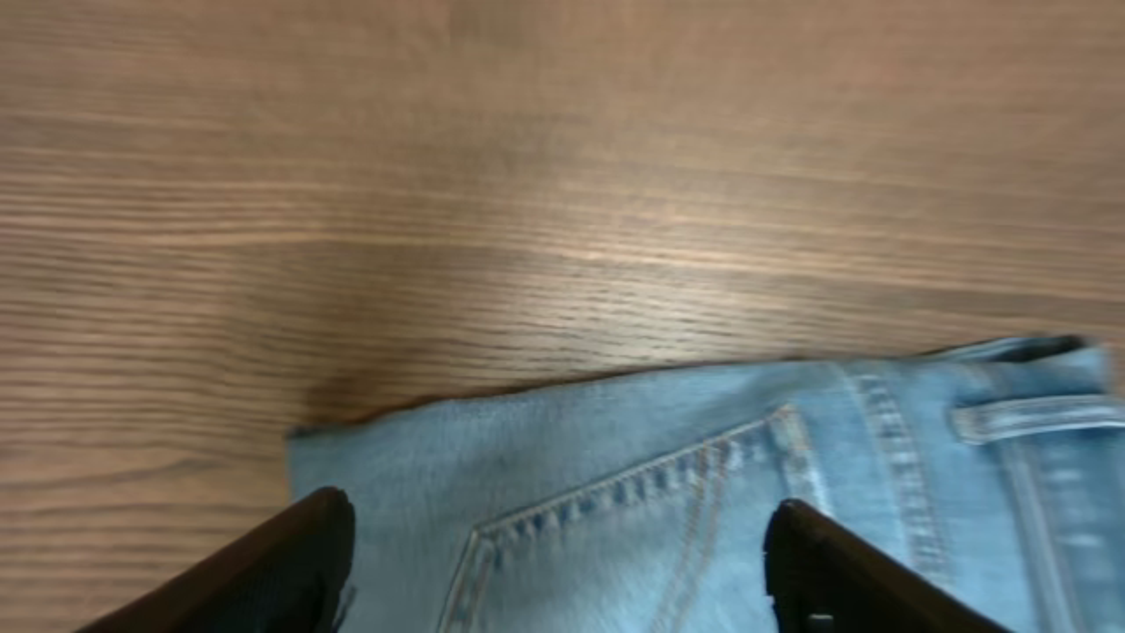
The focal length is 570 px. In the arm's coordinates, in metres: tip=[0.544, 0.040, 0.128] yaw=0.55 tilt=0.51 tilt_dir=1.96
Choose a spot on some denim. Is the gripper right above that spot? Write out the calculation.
Denim: at (565, 503)
Where the gripper would land: (532, 422)
Offset right in the image ≈ 0.012 m
Offset up in the image ≈ -0.028 m
Image right, in the arm's axes = (cos(yaw), sin(yaw)) = (cos(0.55), sin(0.55)) = (0.853, 0.523)
Image up, in the arm's axes = (-sin(yaw), cos(yaw)) = (-0.523, 0.853)
Move = offset right * image right + offset up * image up = 0.012 * (0.853, 0.523) + (-0.028) * (-0.523, 0.853) = (0.025, -0.018) m
Target = tip + move = (0.544, 0.040) + (0.025, -0.018) = (0.569, 0.022) m
Length of the move = sqrt(0.025^2 + (-0.018)^2) = 0.031 m
Lined up (within 0.02 m)? 0.031 >= 0.02, so no
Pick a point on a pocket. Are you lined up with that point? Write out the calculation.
Pocket: at (1052, 436)
Where the gripper would land: (532, 422)
Offset right in the image ≈ 0.171 m
Offset up in the image ≈ 0.001 m
Image right, in the arm's axes = (cos(yaw), sin(yaw)) = (cos(0.55), sin(0.55)) = (0.853, 0.523)
Image up, in the arm's axes = (-sin(yaw), cos(yaw)) = (-0.523, 0.853)
Move = offset right * image right + offset up * image up = 0.171 * (0.853, 0.523) + 0.001 * (-0.523, 0.853) = (0.145, 0.090) m
Target = tip + move = (0.544, 0.040) + (0.145, 0.090) = (0.689, 0.130) m
Length of the move = sqrt(0.145^2 + 0.090^2) = 0.171 m
Lined up (within 0.02 m)? 0.171 >= 0.02, so no
